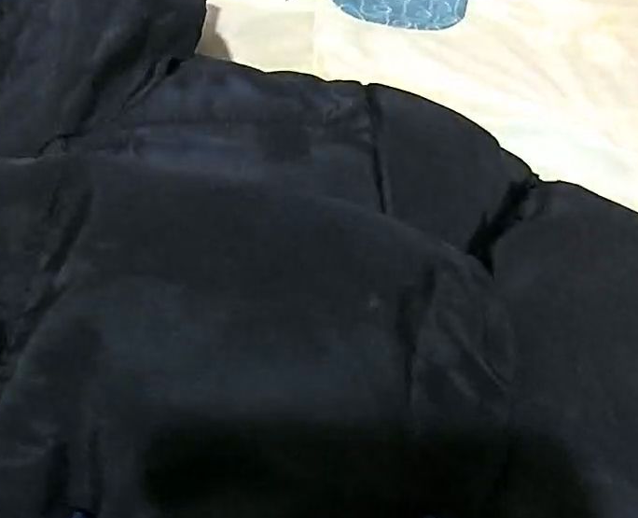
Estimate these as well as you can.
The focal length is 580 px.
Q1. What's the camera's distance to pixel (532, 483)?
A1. approximately 105 mm

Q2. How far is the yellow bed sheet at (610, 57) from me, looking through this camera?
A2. approximately 362 mm

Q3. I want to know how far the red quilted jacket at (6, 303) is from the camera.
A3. no red quilted jacket in this image

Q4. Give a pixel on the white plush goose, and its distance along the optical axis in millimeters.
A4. not in this picture

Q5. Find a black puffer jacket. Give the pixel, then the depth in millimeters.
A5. (218, 328), 109 mm

